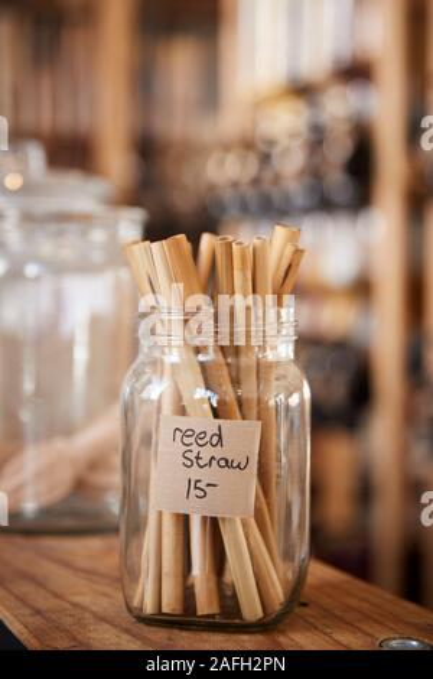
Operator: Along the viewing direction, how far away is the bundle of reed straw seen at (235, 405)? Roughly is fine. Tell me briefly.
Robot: Close to 829 mm.
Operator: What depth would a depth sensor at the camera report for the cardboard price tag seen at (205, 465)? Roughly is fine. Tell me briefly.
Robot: Looks like 823 mm.
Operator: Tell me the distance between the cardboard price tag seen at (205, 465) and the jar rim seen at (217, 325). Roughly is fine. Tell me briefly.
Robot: Around 74 mm.
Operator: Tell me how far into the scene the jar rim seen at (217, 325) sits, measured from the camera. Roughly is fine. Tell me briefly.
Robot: About 837 mm.
